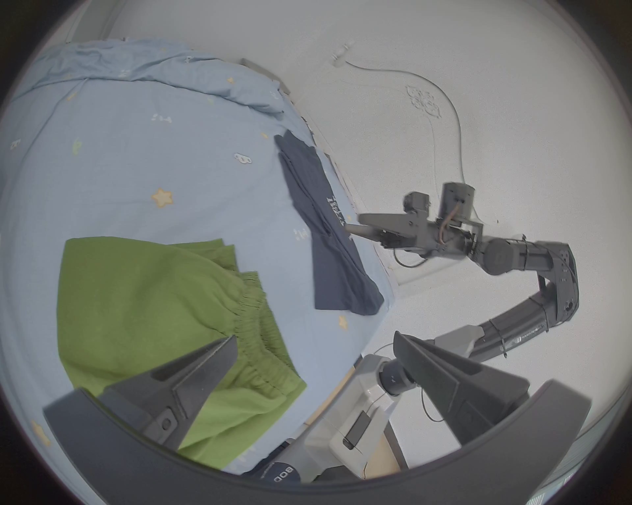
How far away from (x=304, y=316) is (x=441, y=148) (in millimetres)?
790

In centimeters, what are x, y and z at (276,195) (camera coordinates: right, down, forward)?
(-10.2, -14.7, 41.9)

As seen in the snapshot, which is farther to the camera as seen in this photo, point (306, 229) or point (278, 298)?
point (306, 229)

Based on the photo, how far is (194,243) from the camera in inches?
8.77

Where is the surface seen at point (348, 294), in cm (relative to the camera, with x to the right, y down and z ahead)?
(8.5, 10.7, 43.6)

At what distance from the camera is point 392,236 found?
230 mm

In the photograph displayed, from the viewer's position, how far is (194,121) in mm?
305

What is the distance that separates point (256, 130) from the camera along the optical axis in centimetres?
48.4

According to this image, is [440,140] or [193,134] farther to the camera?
[440,140]

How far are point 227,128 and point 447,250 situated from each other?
1.924 feet

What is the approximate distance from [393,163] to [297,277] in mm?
665

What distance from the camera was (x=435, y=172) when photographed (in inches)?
22.21

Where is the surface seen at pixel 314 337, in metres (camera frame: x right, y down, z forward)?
(-0.003, 0.168, 0.320)

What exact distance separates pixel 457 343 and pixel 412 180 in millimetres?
627

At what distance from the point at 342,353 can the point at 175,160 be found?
53.4cm

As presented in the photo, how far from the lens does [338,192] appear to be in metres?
0.718

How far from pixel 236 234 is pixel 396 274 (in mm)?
675

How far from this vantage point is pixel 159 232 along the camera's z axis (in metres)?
0.193

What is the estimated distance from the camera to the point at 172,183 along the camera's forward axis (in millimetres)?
230

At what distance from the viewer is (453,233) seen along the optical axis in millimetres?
201

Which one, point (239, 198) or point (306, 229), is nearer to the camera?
point (239, 198)

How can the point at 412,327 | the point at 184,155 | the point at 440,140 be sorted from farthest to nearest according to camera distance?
the point at 412,327 → the point at 440,140 → the point at 184,155

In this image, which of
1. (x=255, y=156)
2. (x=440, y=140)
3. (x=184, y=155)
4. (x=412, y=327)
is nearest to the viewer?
(x=184, y=155)
